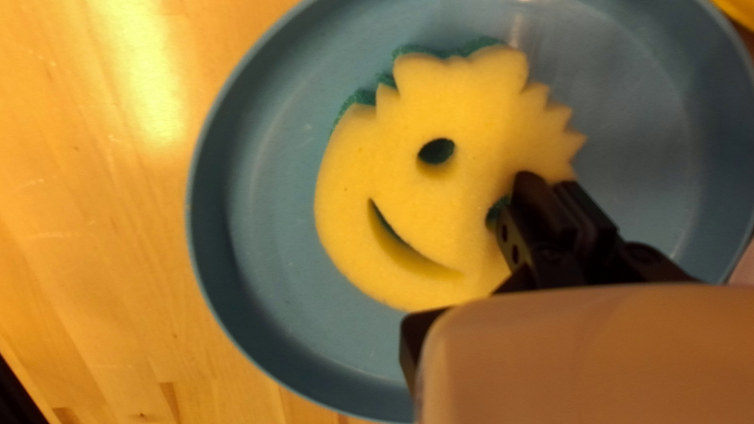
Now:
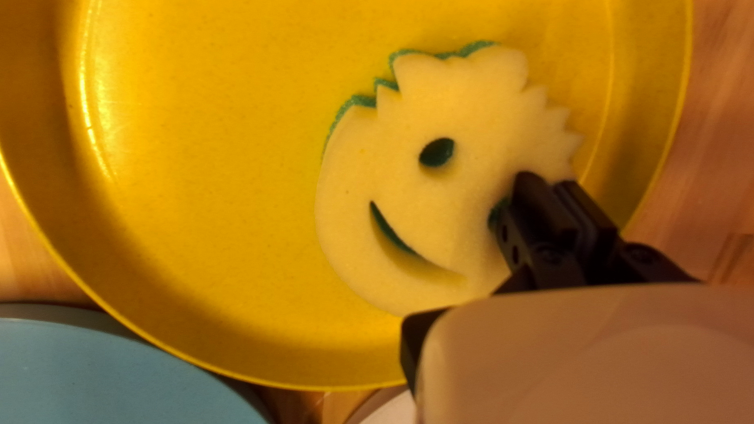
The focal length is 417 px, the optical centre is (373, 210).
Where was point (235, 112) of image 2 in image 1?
out of view
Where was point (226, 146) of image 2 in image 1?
out of view
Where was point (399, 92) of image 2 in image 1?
moved
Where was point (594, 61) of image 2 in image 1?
out of view
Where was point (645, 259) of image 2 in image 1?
on the gripper
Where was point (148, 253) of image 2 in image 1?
out of view
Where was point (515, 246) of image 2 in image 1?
on the gripper
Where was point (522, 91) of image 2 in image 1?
moved
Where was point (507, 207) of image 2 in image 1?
on the gripper
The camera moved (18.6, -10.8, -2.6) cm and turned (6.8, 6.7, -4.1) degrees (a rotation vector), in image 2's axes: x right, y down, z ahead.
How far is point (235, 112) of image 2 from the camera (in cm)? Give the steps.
Match in image 1: out of view, so can't triangulate
Depth ~ 16.5 cm
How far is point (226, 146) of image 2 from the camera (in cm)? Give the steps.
Match in image 1: out of view, so can't triangulate
Depth ~ 17.0 cm
